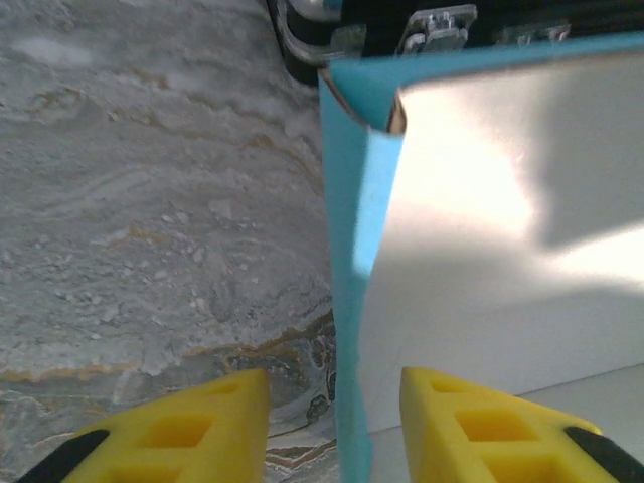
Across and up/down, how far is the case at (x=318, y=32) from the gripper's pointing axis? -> Left 0.5 centimeters, then up 7.8 centimeters.
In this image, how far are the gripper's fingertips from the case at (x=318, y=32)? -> 11.3 centimeters.
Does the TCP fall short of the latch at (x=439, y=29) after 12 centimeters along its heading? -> No.
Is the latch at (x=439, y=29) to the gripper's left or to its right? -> Right.
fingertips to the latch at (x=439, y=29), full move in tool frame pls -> Right 3.7 centimeters, then up 8.0 centimeters, then forward 9.0 centimeters.
